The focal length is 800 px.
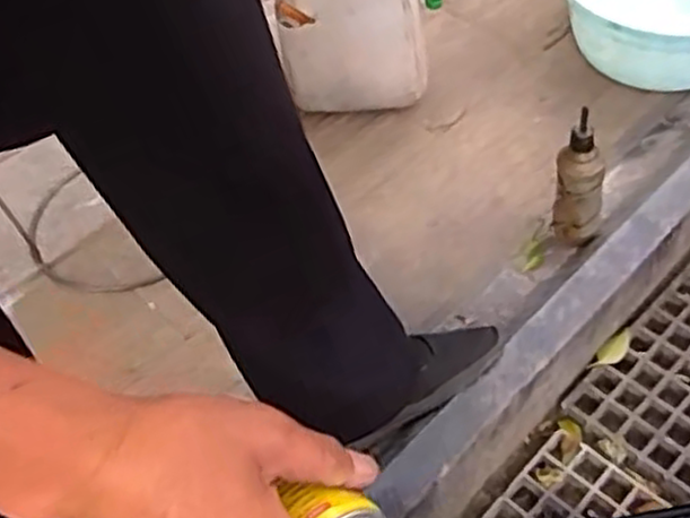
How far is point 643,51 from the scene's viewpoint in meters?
1.17

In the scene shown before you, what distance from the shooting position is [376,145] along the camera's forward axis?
4.245ft

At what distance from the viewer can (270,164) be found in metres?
0.71

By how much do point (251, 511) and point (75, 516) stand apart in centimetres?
7.9

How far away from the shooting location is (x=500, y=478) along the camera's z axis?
97.4 centimetres

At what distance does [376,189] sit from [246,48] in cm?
58.3

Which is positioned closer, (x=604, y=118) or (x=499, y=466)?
(x=499, y=466)

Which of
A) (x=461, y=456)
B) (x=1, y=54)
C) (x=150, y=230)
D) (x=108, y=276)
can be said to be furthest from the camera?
(x=108, y=276)

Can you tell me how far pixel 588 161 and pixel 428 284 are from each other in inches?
10.68

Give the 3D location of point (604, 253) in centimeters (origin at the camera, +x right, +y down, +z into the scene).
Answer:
(34.2, -0.8, 101.9)

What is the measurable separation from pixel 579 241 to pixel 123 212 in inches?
24.77

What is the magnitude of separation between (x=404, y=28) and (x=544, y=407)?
58.9 cm

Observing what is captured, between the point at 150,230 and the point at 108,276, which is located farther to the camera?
the point at 108,276

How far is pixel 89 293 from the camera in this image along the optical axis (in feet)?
3.88

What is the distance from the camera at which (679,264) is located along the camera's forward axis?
111.4 cm

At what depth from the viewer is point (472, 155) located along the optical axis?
122.1 centimetres

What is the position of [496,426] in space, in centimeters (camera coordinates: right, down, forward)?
(17.5, 19.3, 89.7)

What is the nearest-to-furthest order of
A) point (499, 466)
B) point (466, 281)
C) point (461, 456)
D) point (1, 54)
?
point (1, 54) → point (461, 456) → point (499, 466) → point (466, 281)

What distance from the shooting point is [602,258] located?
1.01 metres

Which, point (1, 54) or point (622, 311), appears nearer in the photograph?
point (1, 54)

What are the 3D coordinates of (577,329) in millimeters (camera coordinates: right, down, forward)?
(282, 85, 936)

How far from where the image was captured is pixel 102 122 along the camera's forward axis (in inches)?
25.98

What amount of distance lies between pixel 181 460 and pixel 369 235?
2.654ft
